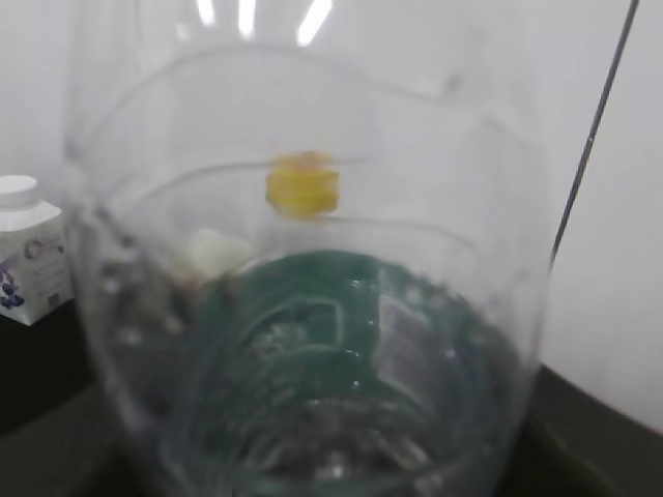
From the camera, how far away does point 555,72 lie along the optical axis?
341mm

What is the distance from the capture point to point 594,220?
0.371m

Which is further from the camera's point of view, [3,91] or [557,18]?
[3,91]

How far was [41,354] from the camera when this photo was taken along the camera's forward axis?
0.369 m

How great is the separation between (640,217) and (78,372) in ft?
1.329

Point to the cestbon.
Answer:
[312, 343]

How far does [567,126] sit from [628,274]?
12.0 centimetres

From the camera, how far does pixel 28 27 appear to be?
412 millimetres

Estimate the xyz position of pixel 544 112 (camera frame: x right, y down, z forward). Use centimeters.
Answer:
(14.6, -8.2, 35.6)

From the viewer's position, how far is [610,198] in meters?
0.359

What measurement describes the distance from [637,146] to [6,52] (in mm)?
493

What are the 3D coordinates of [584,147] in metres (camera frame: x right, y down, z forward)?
(0.174, -0.057, 0.354)

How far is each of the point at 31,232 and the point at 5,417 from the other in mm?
127

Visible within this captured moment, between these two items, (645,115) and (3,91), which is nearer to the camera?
(645,115)

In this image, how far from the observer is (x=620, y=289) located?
0.382 metres

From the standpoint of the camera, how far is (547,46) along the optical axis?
0.337m

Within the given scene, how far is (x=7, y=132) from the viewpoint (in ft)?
1.540
